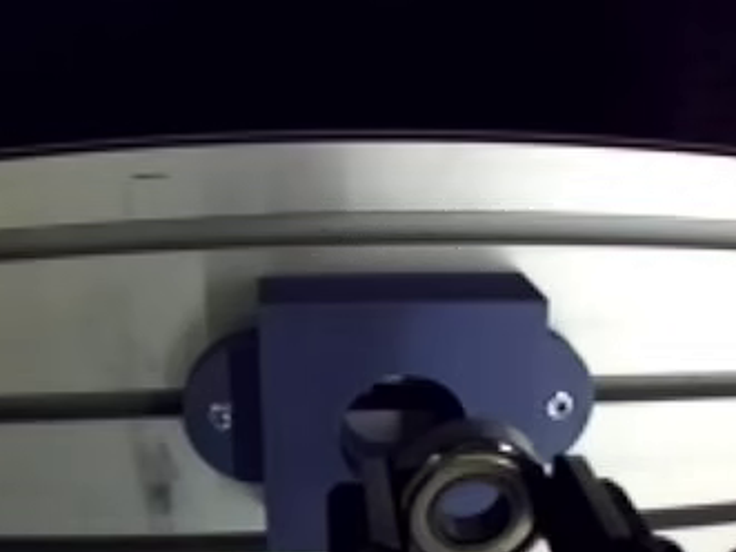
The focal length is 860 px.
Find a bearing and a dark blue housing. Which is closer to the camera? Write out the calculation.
Bearing: pixel (470, 501), depth ≈ 18.3 cm
Dark blue housing: pixel (405, 359), depth ≈ 21.9 cm
Depths: 18.3 < 21.9
Closer to the camera: bearing
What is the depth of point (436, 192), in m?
0.23
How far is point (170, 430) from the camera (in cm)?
25.0
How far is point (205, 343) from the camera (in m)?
0.24
